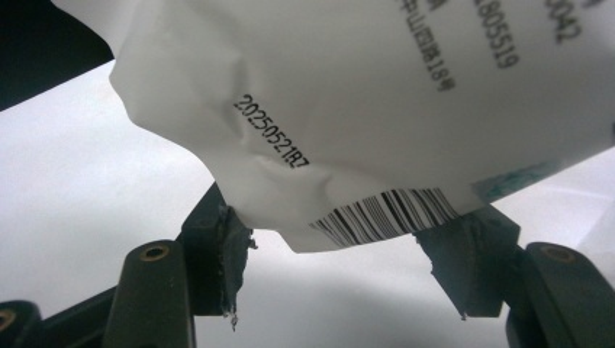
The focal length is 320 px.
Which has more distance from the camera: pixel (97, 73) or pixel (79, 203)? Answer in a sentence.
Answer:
Pixel (97, 73) is more distant.
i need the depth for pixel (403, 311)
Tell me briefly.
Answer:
About 13.1 centimeters from the camera.
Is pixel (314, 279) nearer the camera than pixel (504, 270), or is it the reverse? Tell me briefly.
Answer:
Pixel (504, 270), it seems.
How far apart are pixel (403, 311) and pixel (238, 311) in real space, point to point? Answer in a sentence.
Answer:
It's about 7.1 centimeters.
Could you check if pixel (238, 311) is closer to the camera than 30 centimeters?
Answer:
Yep
